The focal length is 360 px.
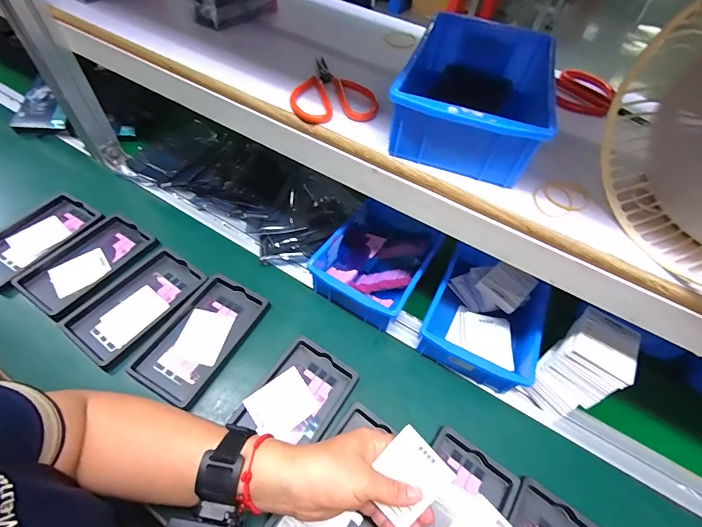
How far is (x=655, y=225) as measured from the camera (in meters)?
0.30

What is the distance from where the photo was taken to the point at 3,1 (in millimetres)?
422

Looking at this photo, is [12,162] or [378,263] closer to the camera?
[378,263]

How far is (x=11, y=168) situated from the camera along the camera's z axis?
0.60 metres

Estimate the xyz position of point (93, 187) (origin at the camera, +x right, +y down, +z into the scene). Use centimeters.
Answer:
(-41.6, -12.2, 57.9)

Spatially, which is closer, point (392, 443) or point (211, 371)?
point (392, 443)

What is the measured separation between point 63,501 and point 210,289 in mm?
284

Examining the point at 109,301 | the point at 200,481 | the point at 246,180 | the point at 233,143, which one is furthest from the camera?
the point at 233,143

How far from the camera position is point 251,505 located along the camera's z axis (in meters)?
0.29

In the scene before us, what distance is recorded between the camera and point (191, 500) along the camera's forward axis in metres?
0.30

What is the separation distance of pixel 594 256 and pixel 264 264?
0.40 m

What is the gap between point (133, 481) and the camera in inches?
11.87

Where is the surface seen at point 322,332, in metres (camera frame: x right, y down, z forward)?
(-0.038, 0.093, 0.482)

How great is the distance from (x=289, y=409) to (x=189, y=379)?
123 millimetres

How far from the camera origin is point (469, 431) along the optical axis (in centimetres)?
43.5

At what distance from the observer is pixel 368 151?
1.133 ft

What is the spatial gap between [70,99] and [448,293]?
25.11 inches

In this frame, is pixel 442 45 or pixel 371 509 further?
pixel 442 45

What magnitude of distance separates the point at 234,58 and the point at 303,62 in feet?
0.31

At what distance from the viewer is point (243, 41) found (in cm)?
45.4

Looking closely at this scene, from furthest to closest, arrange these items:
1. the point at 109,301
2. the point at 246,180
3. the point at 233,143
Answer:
the point at 233,143 → the point at 246,180 → the point at 109,301

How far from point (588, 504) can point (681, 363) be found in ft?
0.76

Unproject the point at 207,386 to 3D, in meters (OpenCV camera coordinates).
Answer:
(-0.167, 0.143, 0.416)
